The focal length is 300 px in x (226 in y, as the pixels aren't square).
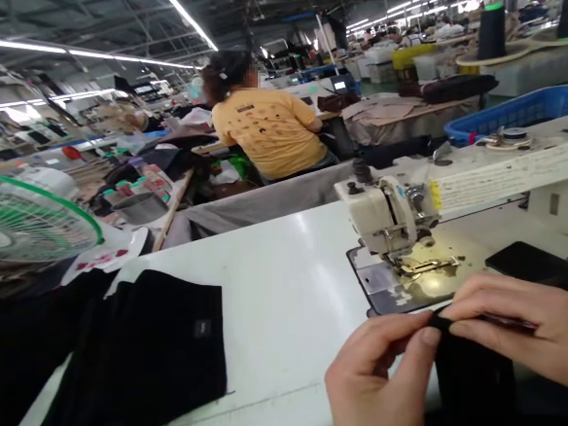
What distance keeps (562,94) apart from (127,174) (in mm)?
2165

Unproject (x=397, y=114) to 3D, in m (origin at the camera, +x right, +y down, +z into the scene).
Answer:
(0.543, -0.628, 1.341)

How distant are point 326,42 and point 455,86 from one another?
100.7 centimetres

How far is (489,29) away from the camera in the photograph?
1.462 ft

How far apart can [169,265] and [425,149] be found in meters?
0.943

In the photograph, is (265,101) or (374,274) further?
(265,101)

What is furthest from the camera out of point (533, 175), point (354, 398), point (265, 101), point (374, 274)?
point (265, 101)

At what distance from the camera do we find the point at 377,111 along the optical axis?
143.4 centimetres

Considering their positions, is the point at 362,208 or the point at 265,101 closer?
the point at 362,208

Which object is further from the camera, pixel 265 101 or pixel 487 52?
pixel 265 101

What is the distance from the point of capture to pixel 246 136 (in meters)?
1.489

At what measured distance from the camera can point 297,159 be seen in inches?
60.17

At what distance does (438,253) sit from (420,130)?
50.08 inches

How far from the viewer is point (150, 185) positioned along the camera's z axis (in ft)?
4.209

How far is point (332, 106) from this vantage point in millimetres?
1810

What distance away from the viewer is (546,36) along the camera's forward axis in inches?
18.20

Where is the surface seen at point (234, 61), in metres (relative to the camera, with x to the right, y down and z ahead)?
(-0.190, -0.836, 1.287)

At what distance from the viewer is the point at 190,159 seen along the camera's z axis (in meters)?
1.660

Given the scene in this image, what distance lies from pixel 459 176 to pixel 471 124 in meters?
1.071

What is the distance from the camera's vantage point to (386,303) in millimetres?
413

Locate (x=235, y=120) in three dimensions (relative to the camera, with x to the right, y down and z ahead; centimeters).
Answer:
(-20.5, -56.9, 145.0)

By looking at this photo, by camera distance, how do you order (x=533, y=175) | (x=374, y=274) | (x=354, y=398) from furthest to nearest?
(x=374, y=274) → (x=533, y=175) → (x=354, y=398)

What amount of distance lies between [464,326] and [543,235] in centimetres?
35.3
